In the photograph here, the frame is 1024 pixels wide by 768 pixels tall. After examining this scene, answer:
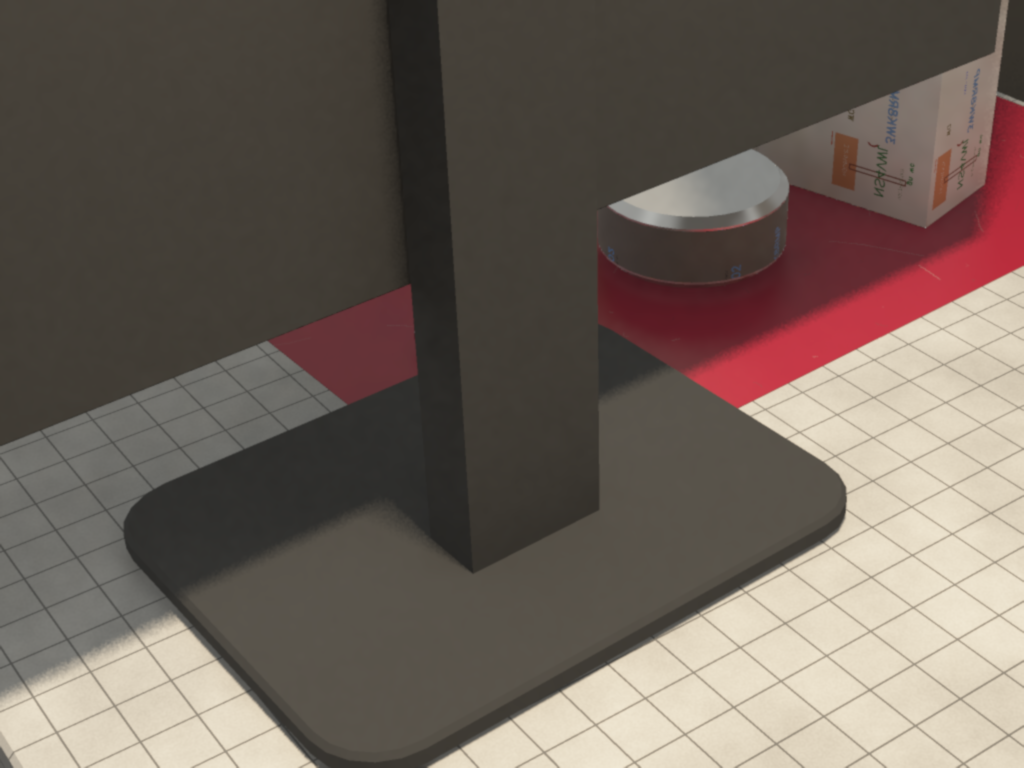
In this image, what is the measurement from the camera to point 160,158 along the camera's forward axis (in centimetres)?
46.1

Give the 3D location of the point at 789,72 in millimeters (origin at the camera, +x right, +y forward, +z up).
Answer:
(98, 602, 110)

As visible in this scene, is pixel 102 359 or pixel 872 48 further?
pixel 872 48

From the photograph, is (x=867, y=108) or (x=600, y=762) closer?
(x=600, y=762)

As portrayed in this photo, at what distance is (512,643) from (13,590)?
0.588ft

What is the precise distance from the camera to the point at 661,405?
2.140ft

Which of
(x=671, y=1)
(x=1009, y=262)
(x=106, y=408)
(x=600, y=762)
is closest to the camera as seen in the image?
(x=600, y=762)

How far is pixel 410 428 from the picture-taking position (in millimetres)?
645

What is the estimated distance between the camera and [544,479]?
0.574 meters

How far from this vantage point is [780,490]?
23.81 inches

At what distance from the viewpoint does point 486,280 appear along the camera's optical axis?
518 mm

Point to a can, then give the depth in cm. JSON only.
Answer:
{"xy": [701, 225], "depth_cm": 72.5}

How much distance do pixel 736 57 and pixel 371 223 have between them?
150 mm

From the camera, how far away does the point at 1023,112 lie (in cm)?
88.2

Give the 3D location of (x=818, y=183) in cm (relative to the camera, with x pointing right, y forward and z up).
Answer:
(14.6, 81.1, 9.5)

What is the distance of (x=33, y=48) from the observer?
42.5 centimetres

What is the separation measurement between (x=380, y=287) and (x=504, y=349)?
4.3cm

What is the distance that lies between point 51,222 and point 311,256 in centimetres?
8.5
